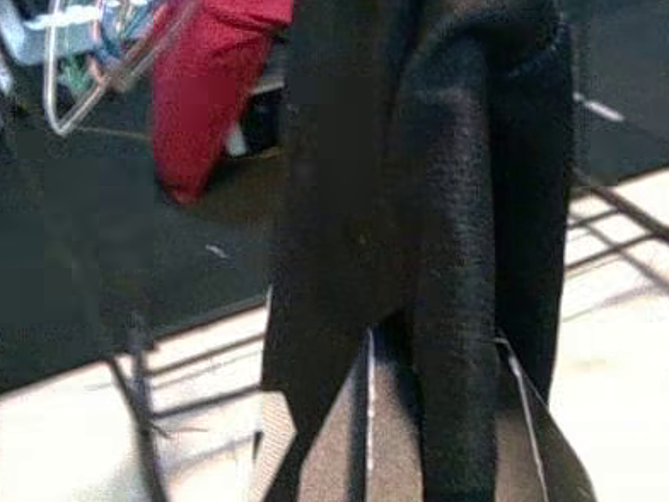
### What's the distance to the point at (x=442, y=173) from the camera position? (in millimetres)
Depth: 77mm.

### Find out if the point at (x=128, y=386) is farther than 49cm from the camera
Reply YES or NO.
YES

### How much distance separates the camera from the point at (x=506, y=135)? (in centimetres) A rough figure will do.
Somewhere near 9cm.

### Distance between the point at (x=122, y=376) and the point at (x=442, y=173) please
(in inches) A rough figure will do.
They're about 46in apart.

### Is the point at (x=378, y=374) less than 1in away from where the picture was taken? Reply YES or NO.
NO

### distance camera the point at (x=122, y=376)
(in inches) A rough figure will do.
About 46in from the camera.

